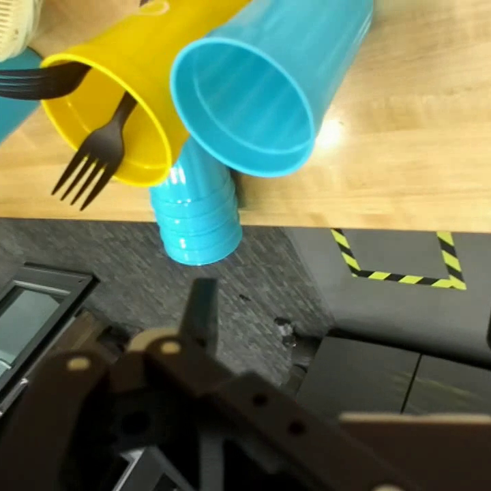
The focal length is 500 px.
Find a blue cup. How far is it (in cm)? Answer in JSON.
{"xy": [256, 77], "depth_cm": 28.8}
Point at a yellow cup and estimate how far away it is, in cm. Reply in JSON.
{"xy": [129, 55], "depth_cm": 25.3}
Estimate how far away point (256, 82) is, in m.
0.288
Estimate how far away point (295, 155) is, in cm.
25.4
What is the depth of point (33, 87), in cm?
26.7
